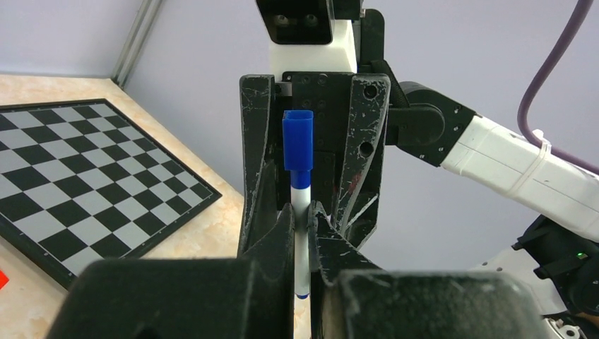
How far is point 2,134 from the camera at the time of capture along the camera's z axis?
1.375 ft

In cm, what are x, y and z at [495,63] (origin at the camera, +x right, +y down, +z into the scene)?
(36.4, -20.1, 57.5)

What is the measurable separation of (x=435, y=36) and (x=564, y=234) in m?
0.429

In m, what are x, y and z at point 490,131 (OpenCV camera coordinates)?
(0.161, -0.033, 0.262)

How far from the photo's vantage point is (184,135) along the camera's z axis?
30.76 inches

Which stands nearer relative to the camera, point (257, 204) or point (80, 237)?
point (257, 204)

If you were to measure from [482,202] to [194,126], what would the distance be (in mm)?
684

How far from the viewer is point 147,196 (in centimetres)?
49.6

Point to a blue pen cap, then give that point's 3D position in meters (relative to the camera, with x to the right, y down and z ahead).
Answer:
(297, 141), at (-0.003, -0.011, 0.125)

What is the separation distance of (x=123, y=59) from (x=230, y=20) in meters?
0.302

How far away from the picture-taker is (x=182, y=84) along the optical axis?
0.752 metres

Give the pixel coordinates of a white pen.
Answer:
(301, 236)

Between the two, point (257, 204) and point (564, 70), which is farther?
point (564, 70)

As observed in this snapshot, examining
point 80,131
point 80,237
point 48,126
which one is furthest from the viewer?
point 80,131

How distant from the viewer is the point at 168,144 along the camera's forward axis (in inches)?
26.48

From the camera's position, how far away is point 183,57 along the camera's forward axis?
73.4cm

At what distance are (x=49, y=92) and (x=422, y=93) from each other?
0.665 meters

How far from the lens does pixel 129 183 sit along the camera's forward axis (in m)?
0.491

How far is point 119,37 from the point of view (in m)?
0.711
